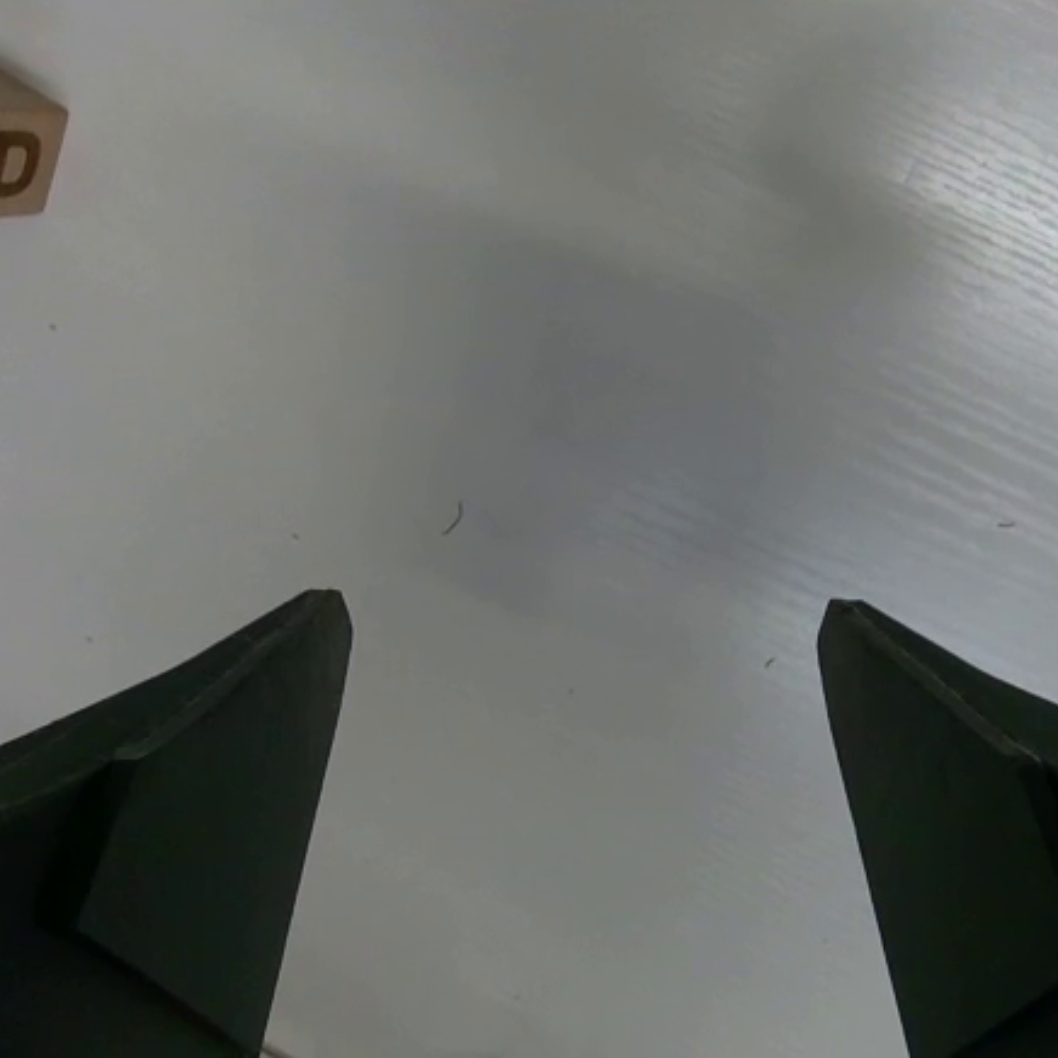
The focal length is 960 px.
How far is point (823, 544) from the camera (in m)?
0.234
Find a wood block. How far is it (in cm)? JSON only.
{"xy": [18, 129], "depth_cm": 23.2}
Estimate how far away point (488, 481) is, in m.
0.250
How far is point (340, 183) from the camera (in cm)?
23.2
